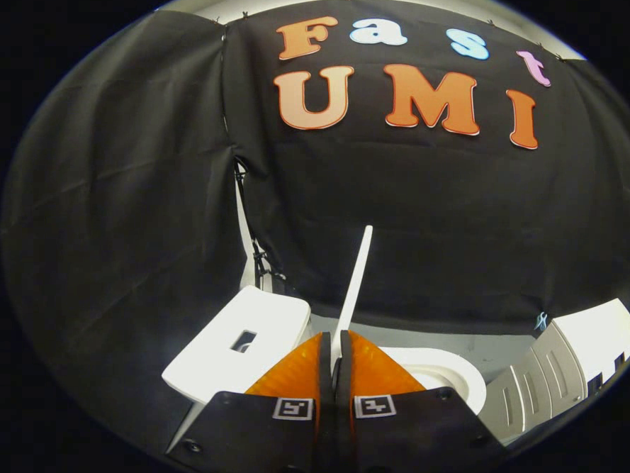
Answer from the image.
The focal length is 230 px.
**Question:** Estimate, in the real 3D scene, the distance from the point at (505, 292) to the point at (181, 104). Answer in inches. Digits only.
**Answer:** 74.9

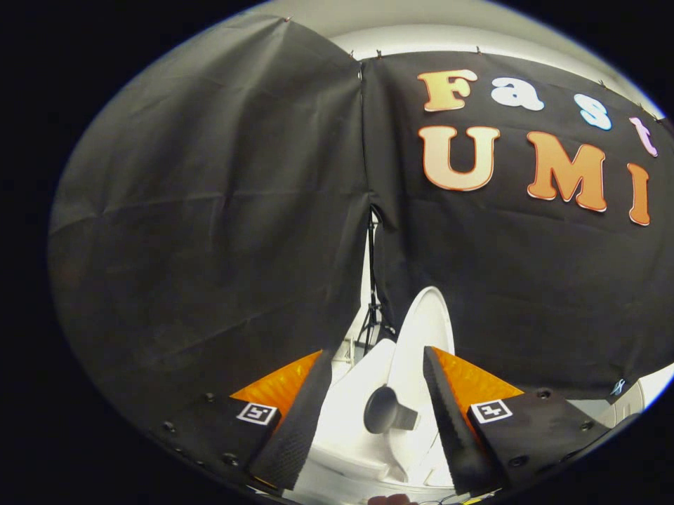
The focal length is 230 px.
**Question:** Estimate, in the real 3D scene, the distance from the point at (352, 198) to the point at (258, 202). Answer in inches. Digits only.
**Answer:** 21.0

